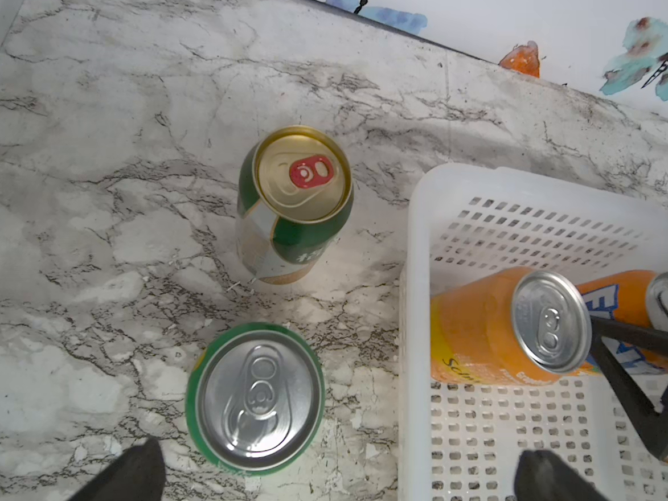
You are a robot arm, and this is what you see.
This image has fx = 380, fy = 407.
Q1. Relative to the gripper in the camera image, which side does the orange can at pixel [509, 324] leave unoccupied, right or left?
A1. left

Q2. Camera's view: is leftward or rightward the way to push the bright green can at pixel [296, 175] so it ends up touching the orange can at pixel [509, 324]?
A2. rightward

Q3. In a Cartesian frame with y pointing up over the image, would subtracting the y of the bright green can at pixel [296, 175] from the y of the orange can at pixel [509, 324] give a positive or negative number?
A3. negative

